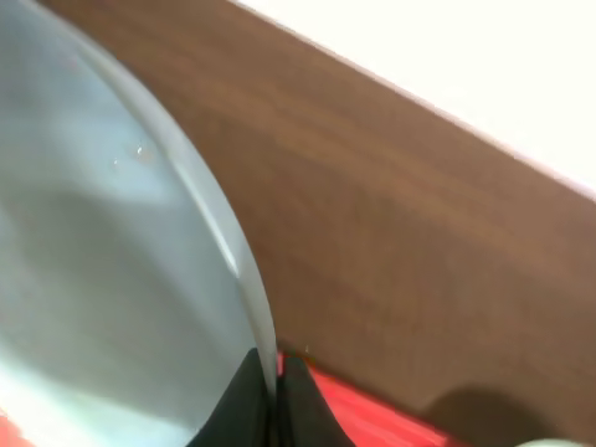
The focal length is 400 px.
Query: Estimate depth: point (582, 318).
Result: 409 mm from the camera.
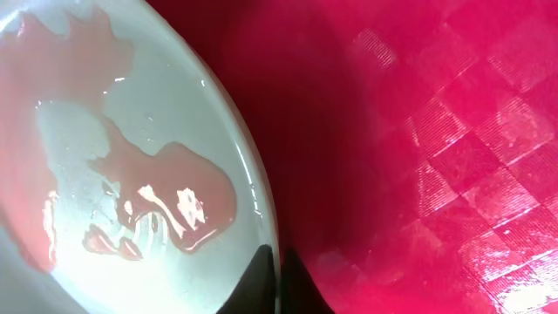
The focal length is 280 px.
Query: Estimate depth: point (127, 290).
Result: 135 mm from the camera.
